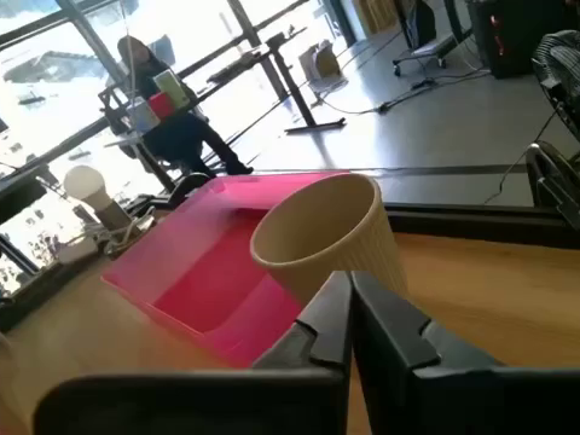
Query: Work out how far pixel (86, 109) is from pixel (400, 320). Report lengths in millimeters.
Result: 3827
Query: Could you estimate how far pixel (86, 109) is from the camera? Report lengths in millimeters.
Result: 3371
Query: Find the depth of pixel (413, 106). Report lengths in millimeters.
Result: 2812
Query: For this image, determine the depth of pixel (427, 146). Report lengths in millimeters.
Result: 2267
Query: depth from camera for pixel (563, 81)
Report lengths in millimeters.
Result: 1199
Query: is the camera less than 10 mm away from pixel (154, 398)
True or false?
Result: False.
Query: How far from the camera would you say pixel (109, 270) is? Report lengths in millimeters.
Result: 446
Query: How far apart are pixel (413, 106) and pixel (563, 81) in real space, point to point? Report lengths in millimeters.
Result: 1655
